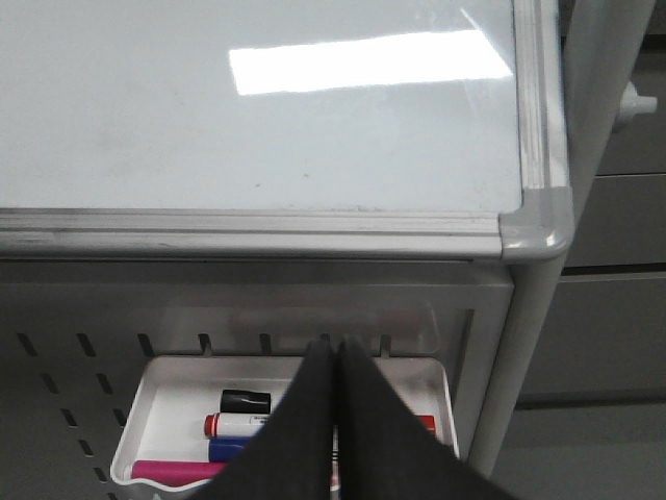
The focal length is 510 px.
- checking depth order, the white tray at (165, 379) or the grey post at (541, 313) nearer the camera?
= grey post
- Along the viewing direction, how far away is the red-capped marker at (236, 423)? I need it in cm. Just the number.
= 32.5
- Tell me how far into the scene the black cap at (245, 400) sits, measured from the camera. I need it in cm. Just the number.
= 33.9
